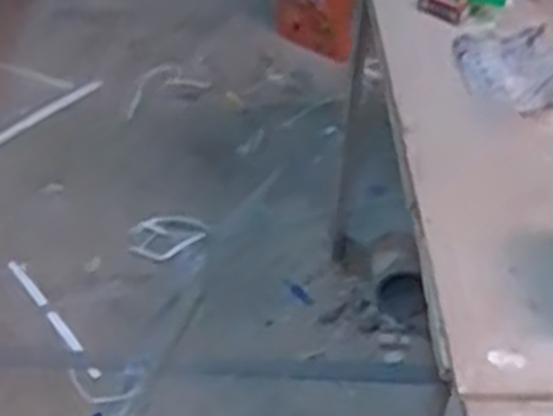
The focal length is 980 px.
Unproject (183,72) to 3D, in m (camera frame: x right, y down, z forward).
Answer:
(-0.218, -0.318, 2.354)

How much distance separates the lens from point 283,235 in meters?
1.980

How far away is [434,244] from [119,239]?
1225 millimetres

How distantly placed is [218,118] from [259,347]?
25.61 inches

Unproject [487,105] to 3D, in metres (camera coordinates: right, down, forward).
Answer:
(0.215, -0.105, 0.998)

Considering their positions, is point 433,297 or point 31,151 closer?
point 433,297

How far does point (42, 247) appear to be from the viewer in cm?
201.3

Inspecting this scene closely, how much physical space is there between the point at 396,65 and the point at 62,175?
1234 millimetres

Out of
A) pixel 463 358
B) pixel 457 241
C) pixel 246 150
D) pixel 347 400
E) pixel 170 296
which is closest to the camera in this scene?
pixel 463 358

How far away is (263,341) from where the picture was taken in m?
1.817

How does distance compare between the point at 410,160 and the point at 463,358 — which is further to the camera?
the point at 410,160

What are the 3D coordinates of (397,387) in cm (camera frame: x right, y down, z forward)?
(21.7, 32.1, 174.3)

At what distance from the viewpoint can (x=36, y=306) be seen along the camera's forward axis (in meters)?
1.879

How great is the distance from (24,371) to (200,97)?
0.811 metres

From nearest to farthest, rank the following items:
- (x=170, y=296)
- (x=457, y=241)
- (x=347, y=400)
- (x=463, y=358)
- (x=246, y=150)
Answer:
(x=463, y=358)
(x=457, y=241)
(x=347, y=400)
(x=170, y=296)
(x=246, y=150)

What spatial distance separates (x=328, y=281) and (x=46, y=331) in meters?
0.531

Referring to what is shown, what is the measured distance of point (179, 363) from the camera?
1.797m

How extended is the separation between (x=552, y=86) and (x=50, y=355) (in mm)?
1122

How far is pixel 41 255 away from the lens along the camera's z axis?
1.997 meters

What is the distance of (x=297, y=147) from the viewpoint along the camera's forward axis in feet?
7.035

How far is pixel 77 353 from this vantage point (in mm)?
1813

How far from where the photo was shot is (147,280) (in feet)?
6.391
